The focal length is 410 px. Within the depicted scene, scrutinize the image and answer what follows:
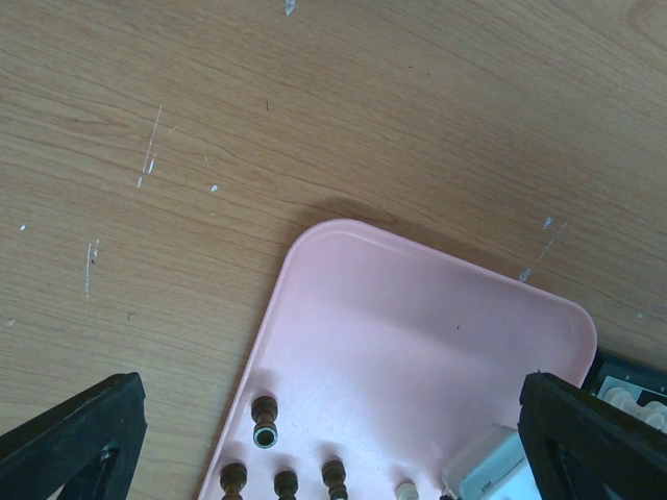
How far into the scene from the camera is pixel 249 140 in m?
0.229

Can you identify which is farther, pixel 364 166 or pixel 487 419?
pixel 487 419

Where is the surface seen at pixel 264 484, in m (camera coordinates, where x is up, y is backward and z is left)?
(-0.152, -0.264, 0.043)

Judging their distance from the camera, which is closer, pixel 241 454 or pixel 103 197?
pixel 103 197

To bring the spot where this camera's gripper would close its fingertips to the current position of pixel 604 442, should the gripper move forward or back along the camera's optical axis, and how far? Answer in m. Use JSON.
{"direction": "back", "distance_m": 0.029}

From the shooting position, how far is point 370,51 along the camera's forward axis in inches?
9.08

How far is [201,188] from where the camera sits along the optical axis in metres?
0.229

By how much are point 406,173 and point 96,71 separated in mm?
179

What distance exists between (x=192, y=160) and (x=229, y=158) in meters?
0.021

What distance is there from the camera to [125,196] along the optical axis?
0.733ft

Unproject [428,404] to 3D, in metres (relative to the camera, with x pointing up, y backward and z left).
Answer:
(-0.103, -0.274, -0.067)

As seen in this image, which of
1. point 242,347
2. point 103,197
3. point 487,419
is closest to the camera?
point 103,197

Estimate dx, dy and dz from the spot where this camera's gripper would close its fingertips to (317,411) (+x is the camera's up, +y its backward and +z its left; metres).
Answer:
(-0.068, -0.166, 0.009)

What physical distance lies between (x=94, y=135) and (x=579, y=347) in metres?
0.332

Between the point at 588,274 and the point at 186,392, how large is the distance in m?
0.277

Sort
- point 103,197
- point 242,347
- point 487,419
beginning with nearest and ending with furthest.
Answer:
point 103,197
point 242,347
point 487,419

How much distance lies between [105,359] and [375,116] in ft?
0.699

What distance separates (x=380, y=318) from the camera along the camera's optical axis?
0.257 metres

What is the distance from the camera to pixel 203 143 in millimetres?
225

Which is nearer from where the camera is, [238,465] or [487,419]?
[238,465]

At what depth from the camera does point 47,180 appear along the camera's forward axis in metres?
0.216

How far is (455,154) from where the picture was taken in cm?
24.9

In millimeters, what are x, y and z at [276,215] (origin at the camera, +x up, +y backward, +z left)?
(22, -238, 31)

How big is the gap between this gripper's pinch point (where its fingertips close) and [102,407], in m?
0.048

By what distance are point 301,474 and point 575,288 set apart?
225mm

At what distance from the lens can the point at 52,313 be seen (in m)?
0.228

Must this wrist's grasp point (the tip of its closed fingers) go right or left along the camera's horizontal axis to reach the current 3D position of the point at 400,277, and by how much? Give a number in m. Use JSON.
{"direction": "right", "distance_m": 0.044}
